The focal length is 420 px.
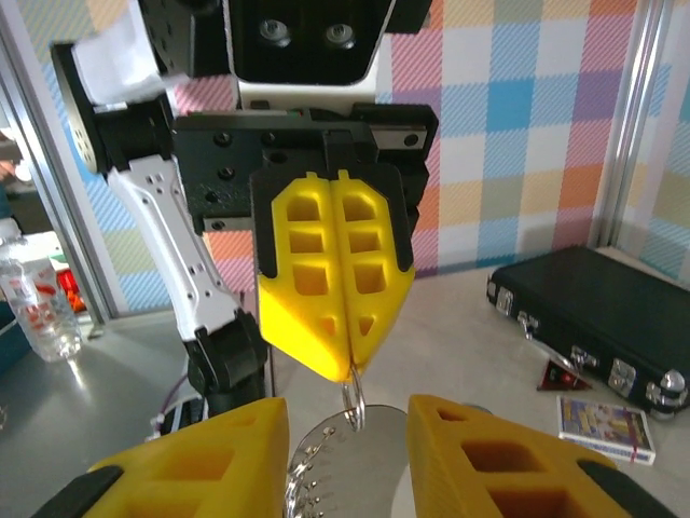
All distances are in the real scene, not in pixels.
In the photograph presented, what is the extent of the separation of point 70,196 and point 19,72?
0.18 meters

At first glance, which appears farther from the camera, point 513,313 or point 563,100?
point 563,100

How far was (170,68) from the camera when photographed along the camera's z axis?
0.26 meters

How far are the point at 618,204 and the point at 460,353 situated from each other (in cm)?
53.9

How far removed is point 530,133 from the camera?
31.13 inches

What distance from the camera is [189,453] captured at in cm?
7.2

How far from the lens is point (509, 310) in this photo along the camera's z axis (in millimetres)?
656

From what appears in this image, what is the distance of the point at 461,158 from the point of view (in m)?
0.78

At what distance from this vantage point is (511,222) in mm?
871

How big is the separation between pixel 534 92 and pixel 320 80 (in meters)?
0.76

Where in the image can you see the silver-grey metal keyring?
[353,407]

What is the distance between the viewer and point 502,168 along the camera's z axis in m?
0.81

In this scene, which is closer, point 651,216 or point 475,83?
point 475,83

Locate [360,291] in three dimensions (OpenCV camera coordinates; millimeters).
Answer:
(7, 10, 137)

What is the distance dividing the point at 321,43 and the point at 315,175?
0.04 m

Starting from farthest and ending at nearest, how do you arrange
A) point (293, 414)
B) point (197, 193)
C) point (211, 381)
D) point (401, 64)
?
point (401, 64) → point (293, 414) → point (211, 381) → point (197, 193)

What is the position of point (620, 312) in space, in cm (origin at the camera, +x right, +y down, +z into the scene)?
(37.3, 6.9, 55.9)

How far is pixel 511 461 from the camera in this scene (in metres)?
0.07
